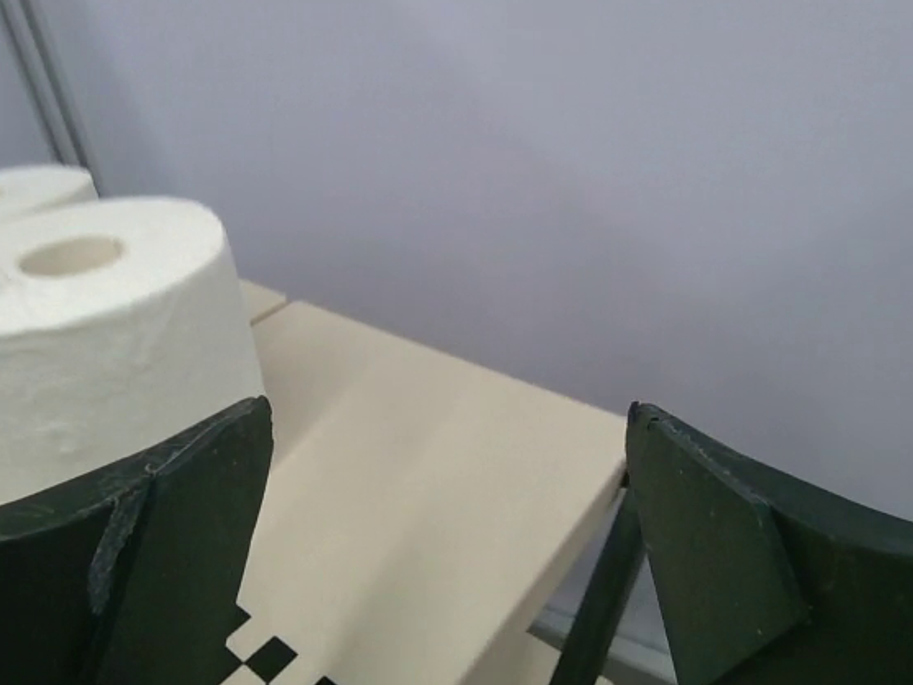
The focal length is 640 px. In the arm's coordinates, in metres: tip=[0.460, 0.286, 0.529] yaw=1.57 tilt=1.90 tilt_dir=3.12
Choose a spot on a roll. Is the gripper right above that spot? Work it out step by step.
Roll: pixel (90, 331)
Where the gripper would land: (458, 633)
Error right in the picture ≈ -0.106 m
Error up in the picture ≈ 0.045 m
Picture right, in the arm's axes = (cos(yaw), sin(yaw)) = (cos(1.57), sin(1.57)) = (0.001, 1.000)
Picture up, in the arm's axes = (-sin(yaw), cos(yaw)) = (-1.000, 0.001)
Move = error right · picture right + error up · picture up = -0.106 · (0.001, 1.000) + 0.045 · (-1.000, 0.001) = (-0.045, -0.106) m
New position = tip + move = (0.460, 0.286) + (-0.045, -0.106) = (0.415, 0.180) m
Length of the move = √((-0.045)² + (-0.106)²) = 0.115 m
Lined up (within 0.02 m)? 0.115 ≥ 0.02, so no
